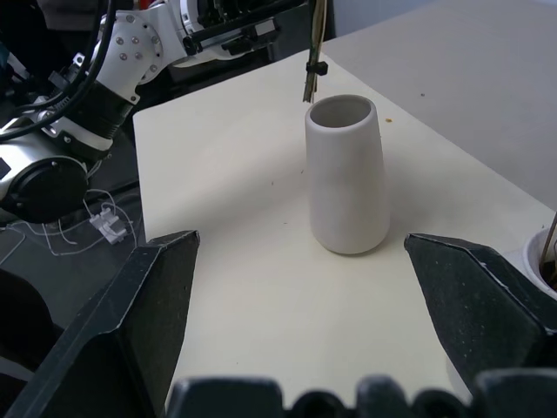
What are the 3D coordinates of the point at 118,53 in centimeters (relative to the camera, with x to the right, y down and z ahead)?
(-12.9, -12.8, 28.0)

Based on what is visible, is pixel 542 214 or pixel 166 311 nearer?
pixel 166 311

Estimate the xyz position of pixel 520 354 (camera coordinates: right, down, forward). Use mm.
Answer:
(44, 26, 61)

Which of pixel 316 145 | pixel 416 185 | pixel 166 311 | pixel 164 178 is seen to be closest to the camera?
pixel 166 311

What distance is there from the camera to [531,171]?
364 mm

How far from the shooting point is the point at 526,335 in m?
0.06

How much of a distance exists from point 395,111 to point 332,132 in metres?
0.28

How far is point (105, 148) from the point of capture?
12.31 inches

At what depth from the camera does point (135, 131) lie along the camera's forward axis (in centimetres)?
61.0

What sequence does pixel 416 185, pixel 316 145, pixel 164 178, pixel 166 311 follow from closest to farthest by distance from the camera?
pixel 166 311
pixel 316 145
pixel 416 185
pixel 164 178

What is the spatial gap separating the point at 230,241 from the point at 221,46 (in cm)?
19.3

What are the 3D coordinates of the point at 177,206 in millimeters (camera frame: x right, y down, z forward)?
(-125, -3, 437)

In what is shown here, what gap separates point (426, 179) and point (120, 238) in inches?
49.18

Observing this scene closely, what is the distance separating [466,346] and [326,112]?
0.24 m

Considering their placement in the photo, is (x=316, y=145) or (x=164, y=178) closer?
(x=316, y=145)

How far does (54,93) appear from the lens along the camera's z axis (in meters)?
0.28

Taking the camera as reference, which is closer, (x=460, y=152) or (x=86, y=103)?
(x=86, y=103)

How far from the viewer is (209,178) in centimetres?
46.6

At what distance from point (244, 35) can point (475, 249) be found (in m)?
0.27

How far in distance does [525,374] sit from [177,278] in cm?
7.0

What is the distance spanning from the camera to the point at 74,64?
0.907ft

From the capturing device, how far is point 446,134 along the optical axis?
0.43m

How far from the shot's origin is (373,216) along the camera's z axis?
0.978 feet
